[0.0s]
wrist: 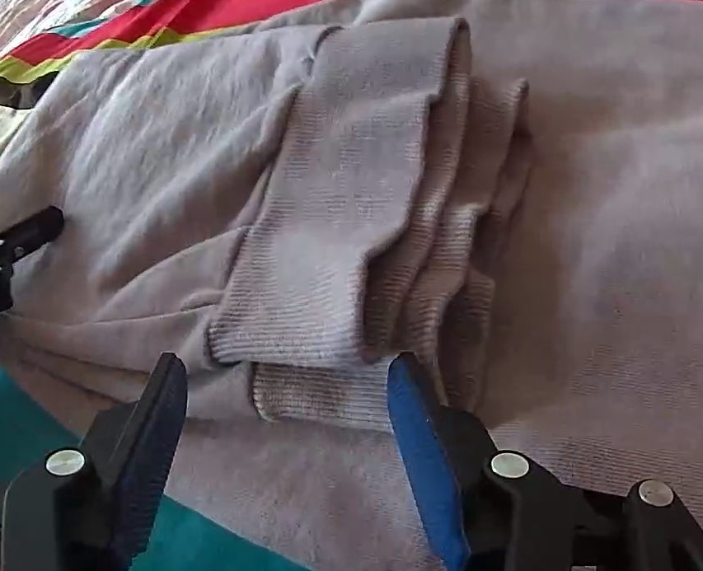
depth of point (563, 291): 5.7 in
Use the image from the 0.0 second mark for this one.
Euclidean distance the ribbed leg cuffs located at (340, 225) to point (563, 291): 2.8 in
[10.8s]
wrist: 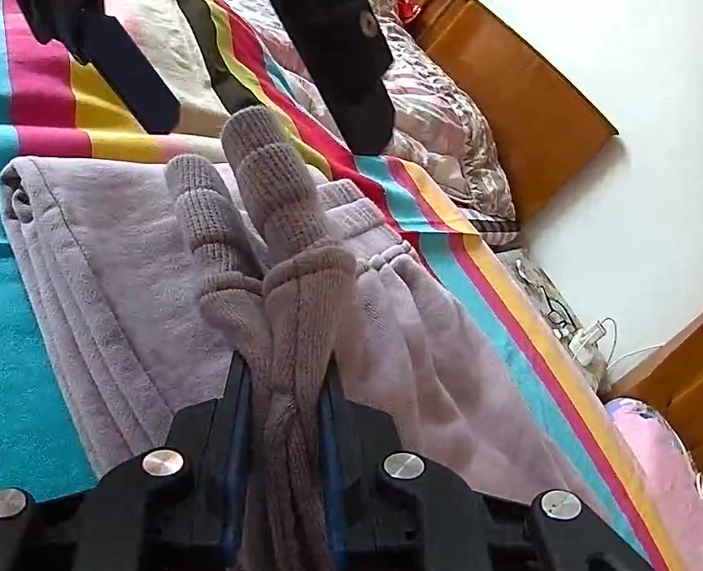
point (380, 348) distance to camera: 8.4 in
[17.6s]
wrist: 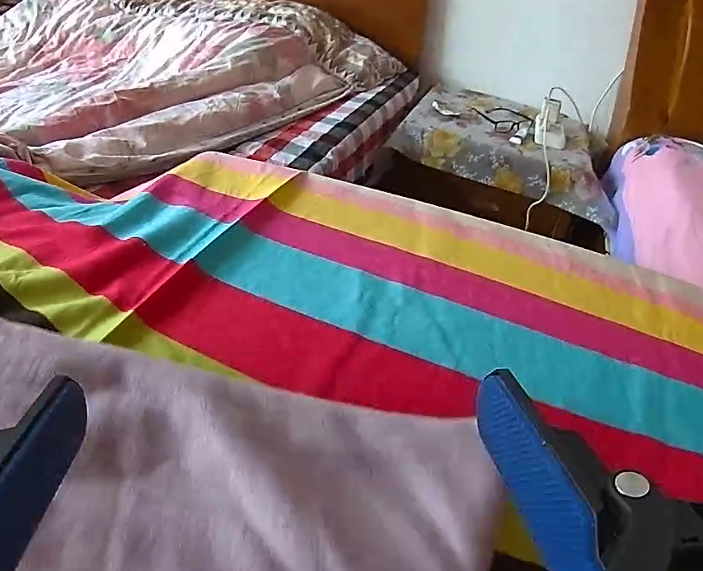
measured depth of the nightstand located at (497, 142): 44.4 in
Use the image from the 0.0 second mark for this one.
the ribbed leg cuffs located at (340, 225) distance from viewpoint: 6.1 in
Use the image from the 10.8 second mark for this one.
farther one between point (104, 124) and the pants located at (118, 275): point (104, 124)
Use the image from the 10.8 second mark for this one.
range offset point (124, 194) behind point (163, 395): 1.8 in
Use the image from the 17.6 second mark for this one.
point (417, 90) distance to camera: 54.2 in
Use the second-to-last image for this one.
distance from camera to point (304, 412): 4.3 in
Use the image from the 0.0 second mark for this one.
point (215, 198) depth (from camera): 7.3 in
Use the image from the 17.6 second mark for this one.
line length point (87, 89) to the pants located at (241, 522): 48.1 in
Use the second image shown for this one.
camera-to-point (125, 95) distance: 6.5 in
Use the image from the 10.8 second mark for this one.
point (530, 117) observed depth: 59.6 in
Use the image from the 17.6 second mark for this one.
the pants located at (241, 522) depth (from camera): 7.3 in
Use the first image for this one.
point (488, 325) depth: 5.7 in
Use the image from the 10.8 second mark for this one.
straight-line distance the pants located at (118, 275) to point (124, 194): 1.8 in
